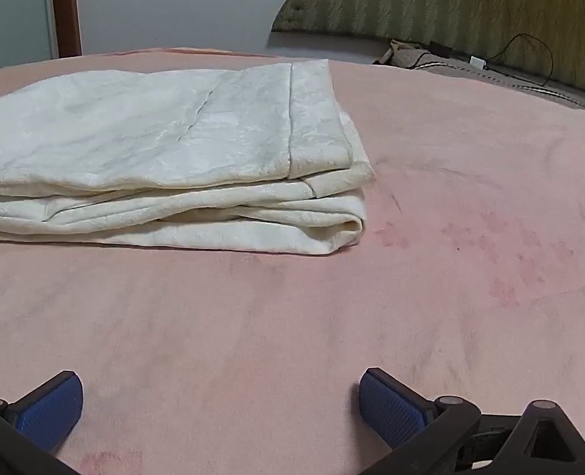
What is the Euclidean distance between point column 162, row 21 and point column 175, row 314 (centimeters)? A rough figure will do.
=> about 157 centimeters
Between point column 10, row 186 and point column 506, row 244, what's the distance (centimeters)? A rough figure will do.
=> about 29 centimeters
Which is nearest the camera out of point column 175, row 314 and point column 506, row 244?
=> point column 175, row 314
how far is point column 160, row 92 from point column 147, row 23 in real life
(Unit: centimeters) A rough figure will do.
=> about 137 centimeters
What's the camera depth reading for point column 162, row 21 (centimeters)? A rough figure will do.
=> about 142 centimeters
I'd like the distance from the camera to point column 10, row 186. (Unit: centimeters) A rough figure will do.
=> about 19 centimeters
Quick sanity check: point column 531, row 425 more than 10 centimeters out from the camera? Yes or no?
=> no
